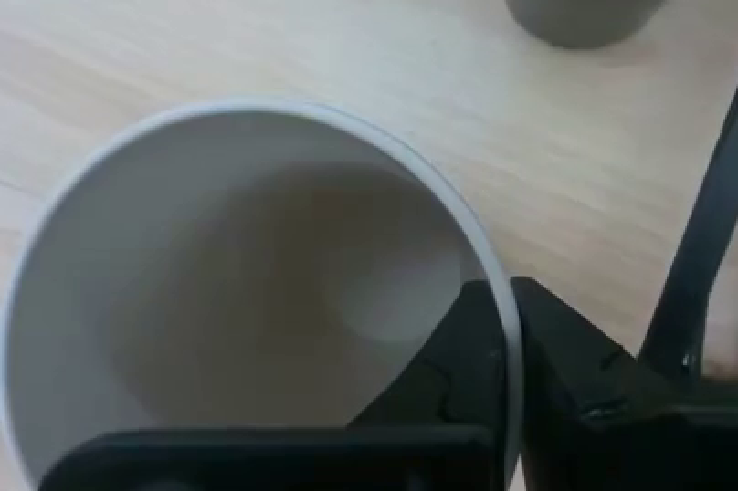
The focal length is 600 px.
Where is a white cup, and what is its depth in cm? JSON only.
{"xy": [254, 249], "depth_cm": 15.1}
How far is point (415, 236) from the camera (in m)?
0.171
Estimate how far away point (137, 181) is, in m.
0.109
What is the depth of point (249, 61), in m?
0.223
